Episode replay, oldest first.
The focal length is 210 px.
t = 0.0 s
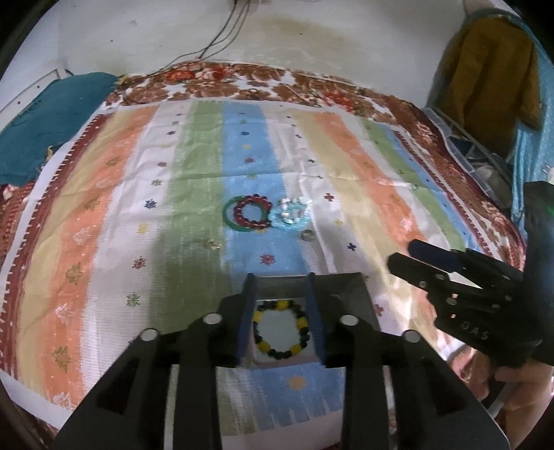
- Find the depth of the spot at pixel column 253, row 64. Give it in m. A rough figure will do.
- Around 0.73 metres.
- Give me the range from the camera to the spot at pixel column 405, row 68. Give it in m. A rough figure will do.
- Around 0.78 metres.
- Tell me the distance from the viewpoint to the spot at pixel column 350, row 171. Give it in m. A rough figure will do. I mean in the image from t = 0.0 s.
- Around 0.48 metres.
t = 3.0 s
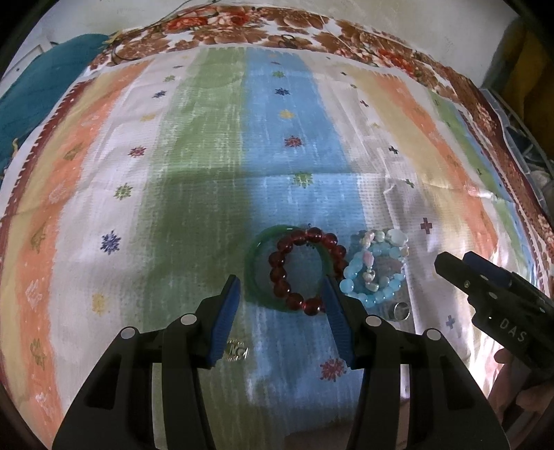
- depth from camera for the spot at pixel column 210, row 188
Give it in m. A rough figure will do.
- Around 0.19 metres.
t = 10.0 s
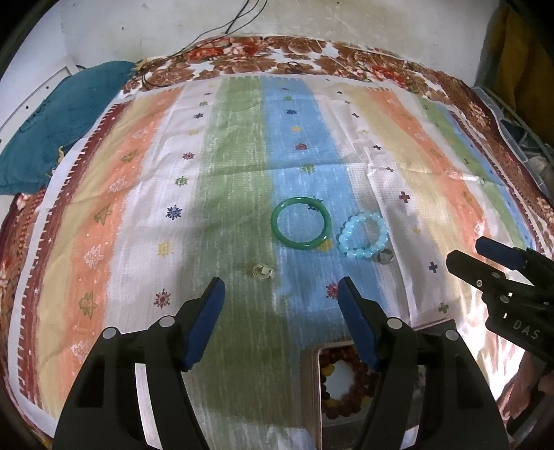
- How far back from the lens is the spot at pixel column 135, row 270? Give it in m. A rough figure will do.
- Around 0.21 metres.
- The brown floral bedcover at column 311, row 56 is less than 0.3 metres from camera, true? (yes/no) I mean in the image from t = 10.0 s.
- No.
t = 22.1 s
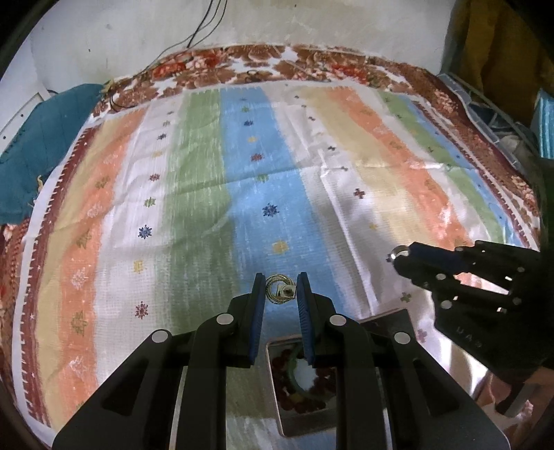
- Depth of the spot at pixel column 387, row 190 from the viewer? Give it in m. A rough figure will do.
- Around 0.33 metres.
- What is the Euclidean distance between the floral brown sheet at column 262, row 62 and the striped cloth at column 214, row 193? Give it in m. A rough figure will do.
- Around 0.62 metres.
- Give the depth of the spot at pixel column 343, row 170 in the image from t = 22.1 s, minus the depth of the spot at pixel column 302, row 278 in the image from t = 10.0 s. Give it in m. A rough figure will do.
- 0.12 metres.
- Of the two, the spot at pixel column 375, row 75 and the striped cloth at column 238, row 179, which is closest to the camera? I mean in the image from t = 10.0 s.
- The striped cloth at column 238, row 179.
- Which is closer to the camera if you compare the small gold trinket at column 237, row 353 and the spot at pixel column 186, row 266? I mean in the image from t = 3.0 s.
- The small gold trinket at column 237, row 353.
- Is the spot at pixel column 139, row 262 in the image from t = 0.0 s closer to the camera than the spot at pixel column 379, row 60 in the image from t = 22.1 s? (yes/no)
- Yes.
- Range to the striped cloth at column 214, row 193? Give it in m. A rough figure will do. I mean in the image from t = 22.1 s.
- Around 0.31 metres.
